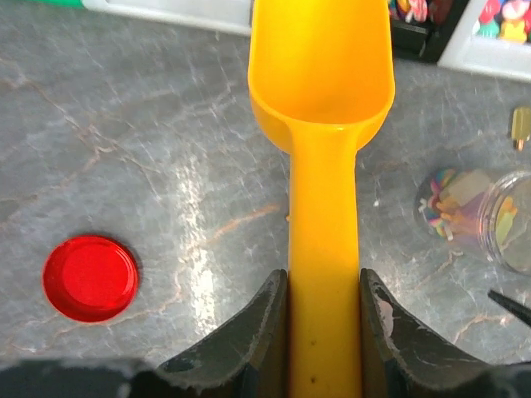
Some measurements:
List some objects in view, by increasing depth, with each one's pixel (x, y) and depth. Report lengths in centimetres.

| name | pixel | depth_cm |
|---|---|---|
| red jar lid | [89, 278] | 32.1 |
| colorful small toy | [491, 29] | 33.3 |
| colorful small toy | [513, 31] | 33.4 |

